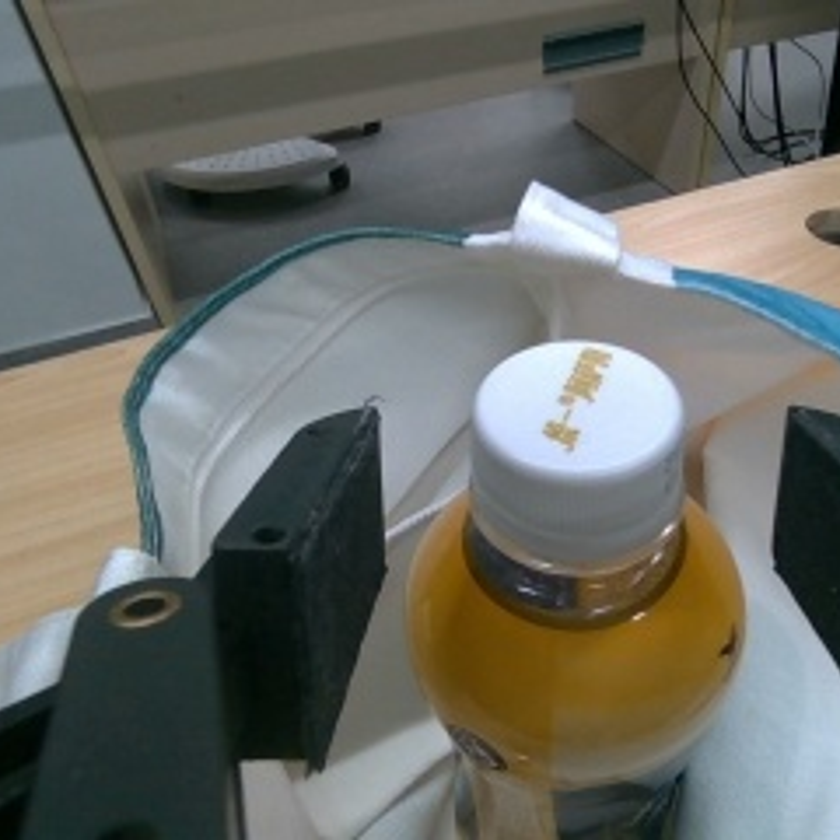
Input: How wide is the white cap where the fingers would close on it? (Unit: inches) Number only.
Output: 1.1
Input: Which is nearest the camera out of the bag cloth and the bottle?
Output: bottle
